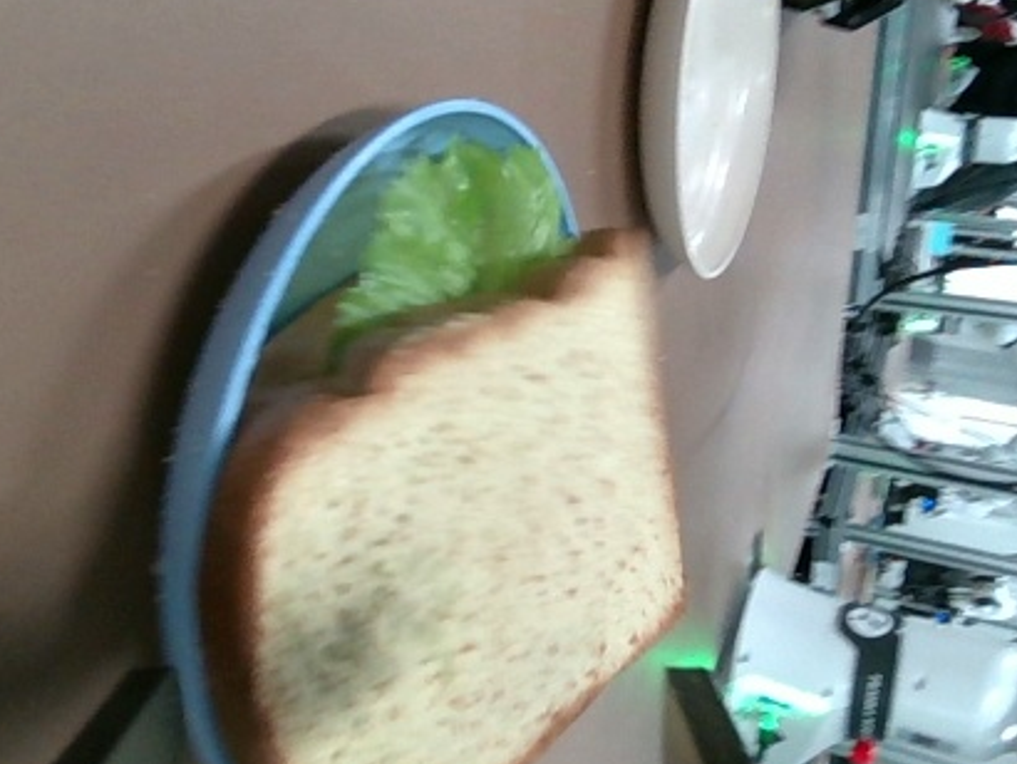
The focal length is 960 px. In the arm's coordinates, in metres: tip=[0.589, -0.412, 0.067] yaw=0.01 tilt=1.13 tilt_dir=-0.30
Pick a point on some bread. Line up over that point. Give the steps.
Bread: at (465, 571)
Going straight down, the gripper lands at: (285, 649)
Error right in the image ~ 0.048 m
Error up in the image ~ -0.009 m (measured parallel to the ground, though from here the point appears above the landing spot)
Image right, in the arm's axes = (cos(yaw), sin(yaw)) = (cos(0.01), sin(0.01)) = (1.000, 0.010)
Image up, in the arm's axes = (-sin(yaw), cos(yaw)) = (-0.010, 1.000)
Move = error right * image right + error up * image up = 0.048 * (1.000, 0.010) + (-0.009) * (-0.010, 1.000) = (0.048, -0.009) m
Target = tip + move = (0.589, -0.412) + (0.048, -0.009) = (0.637, -0.421) m
Distance to move = sqrt(0.048**2 + (-0.009)**2) = 0.049 m
Lined up already (within 0.02 m)? 0.049 >= 0.02, so no
